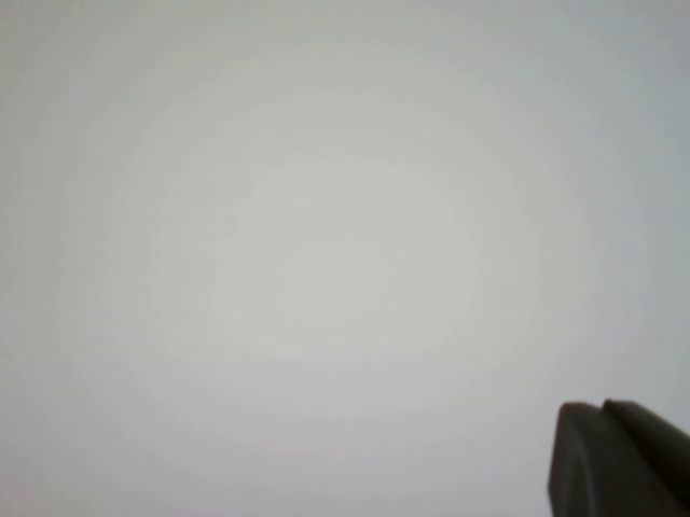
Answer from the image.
- How much distance separates the camera from pixel (651, 461)?
- approximately 9.4 centimetres
- Pixel (663, 425): more than 5.6 centimetres from the lens or not?
- yes
- If I drew a straight line from pixel (651, 461) to pixel (663, 425), how long would it be?
- approximately 1.1 centimetres
